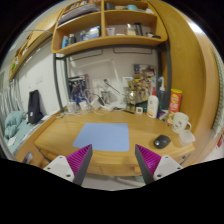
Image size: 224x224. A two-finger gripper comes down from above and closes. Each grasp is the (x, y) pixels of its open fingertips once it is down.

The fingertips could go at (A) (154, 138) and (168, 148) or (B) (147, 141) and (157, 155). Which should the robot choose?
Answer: A

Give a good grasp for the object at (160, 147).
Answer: [[152, 139], [165, 151]]

